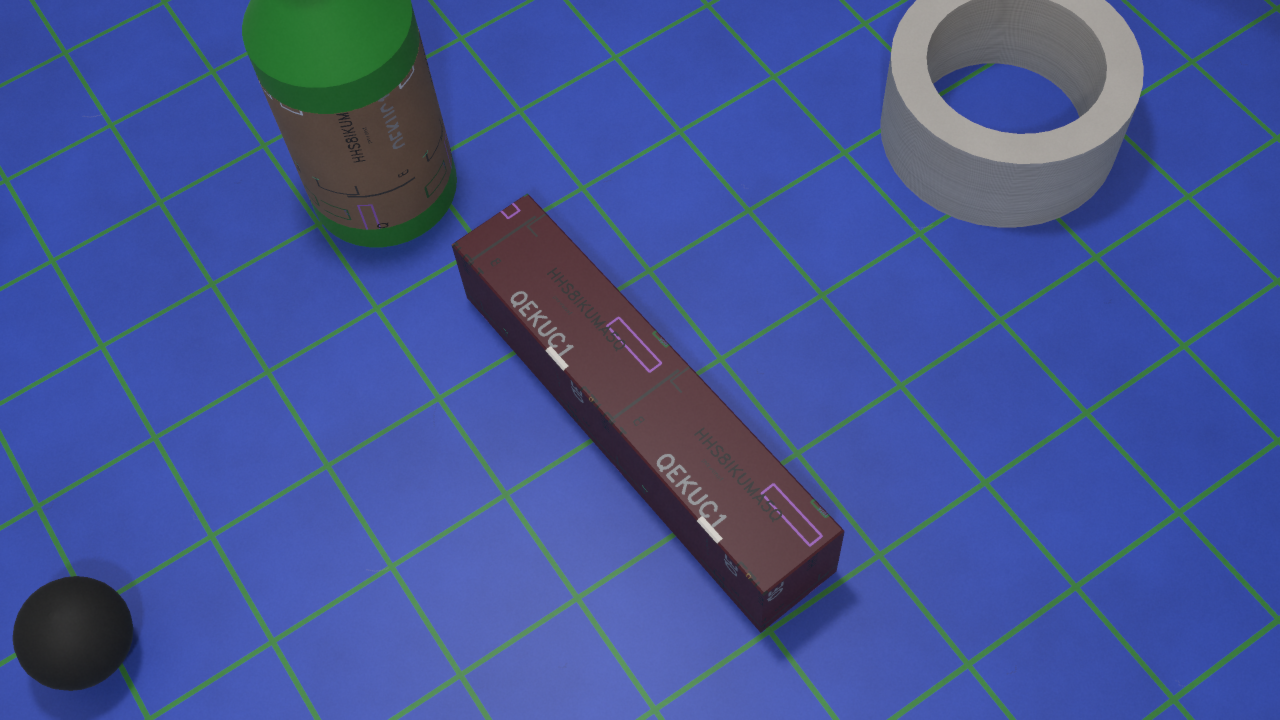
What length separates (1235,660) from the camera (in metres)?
0.568

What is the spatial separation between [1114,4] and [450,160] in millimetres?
324

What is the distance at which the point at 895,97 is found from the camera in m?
0.646

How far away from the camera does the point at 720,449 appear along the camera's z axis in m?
0.569

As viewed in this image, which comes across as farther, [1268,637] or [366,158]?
[366,158]

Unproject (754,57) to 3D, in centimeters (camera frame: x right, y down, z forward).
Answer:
(5.4, -14.3, 71.2)

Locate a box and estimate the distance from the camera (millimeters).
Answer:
(649, 413), 577 millimeters

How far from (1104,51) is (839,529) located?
24.9cm

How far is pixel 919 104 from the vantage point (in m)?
0.636

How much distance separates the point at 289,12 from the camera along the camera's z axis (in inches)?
21.98

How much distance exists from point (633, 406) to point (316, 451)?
14.2cm

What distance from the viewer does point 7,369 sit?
651 mm

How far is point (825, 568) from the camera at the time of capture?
574 millimetres

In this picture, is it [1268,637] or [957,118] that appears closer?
[1268,637]

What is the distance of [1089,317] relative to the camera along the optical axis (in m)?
0.639

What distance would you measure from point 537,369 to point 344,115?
129 mm

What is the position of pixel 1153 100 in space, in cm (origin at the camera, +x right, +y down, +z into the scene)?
(23.5, -11.9, 69.0)

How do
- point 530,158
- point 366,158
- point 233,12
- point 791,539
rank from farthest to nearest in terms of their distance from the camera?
point 233,12 > point 530,158 > point 366,158 > point 791,539
